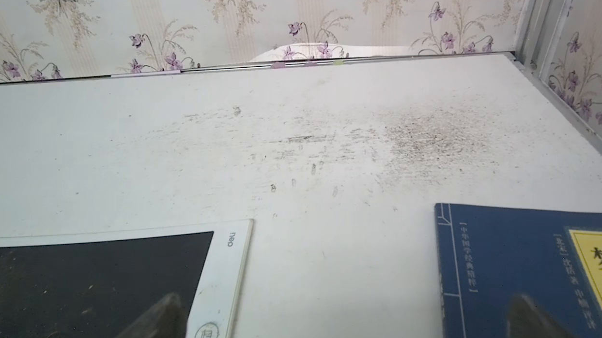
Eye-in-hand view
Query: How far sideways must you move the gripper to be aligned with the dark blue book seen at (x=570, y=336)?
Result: right by 54 mm
